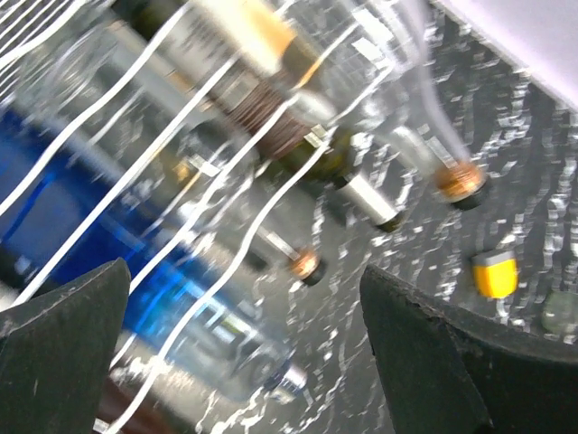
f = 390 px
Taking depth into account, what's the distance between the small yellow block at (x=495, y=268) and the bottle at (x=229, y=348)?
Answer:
about 34.5 cm
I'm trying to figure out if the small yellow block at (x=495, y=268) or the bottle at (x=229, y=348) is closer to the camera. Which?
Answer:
the bottle
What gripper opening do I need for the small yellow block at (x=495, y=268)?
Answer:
about 4.9 cm
